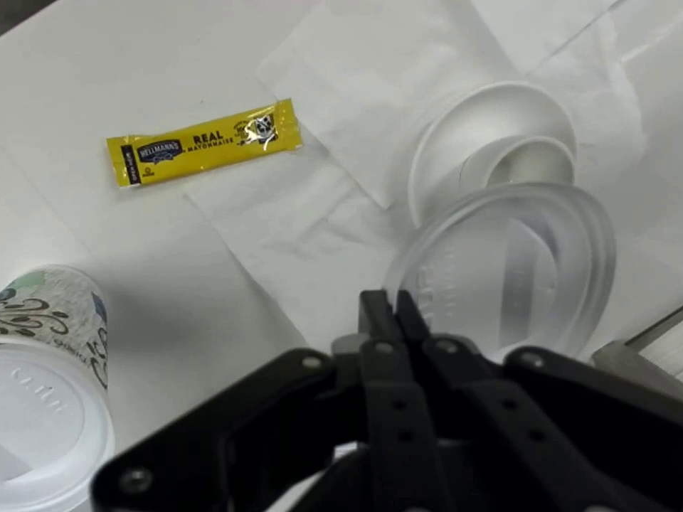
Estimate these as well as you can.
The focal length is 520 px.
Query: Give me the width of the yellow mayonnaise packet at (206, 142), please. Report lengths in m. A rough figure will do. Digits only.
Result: 0.03
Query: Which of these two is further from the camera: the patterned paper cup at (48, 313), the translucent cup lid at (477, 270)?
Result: patterned paper cup
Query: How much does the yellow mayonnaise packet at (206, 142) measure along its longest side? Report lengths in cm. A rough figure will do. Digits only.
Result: 11
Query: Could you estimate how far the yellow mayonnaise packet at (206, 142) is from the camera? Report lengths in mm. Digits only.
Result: 303
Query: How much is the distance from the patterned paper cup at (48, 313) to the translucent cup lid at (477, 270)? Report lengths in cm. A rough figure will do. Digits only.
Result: 19
